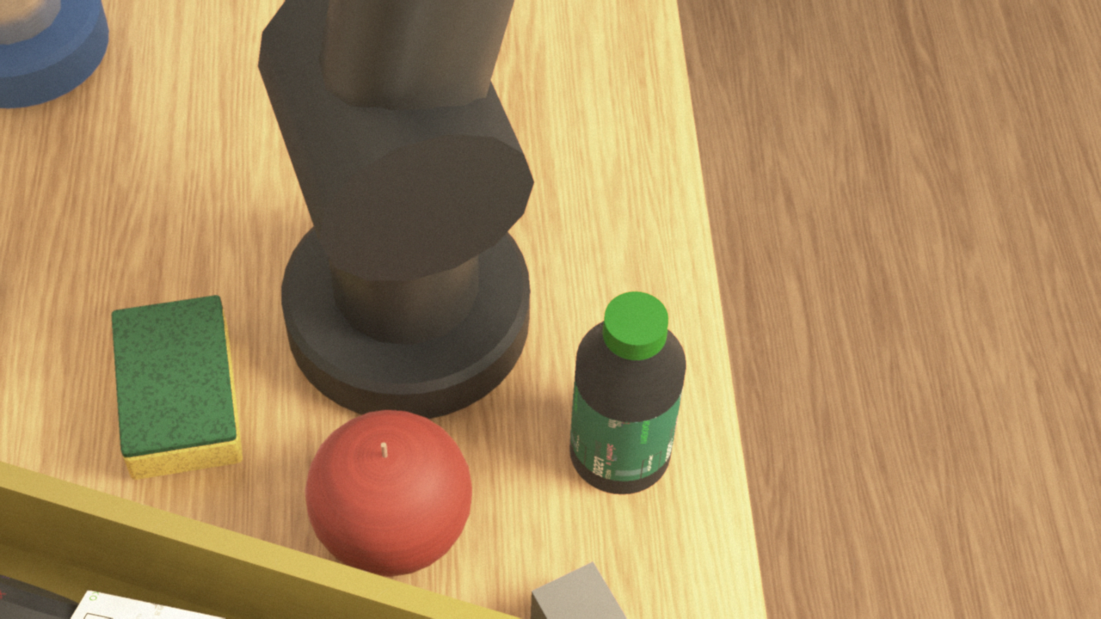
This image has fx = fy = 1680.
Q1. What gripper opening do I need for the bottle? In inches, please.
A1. about 2.0 inches

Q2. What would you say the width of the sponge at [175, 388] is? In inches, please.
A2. about 2.3 inches

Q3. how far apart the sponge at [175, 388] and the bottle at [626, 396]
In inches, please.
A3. about 9.3 inches

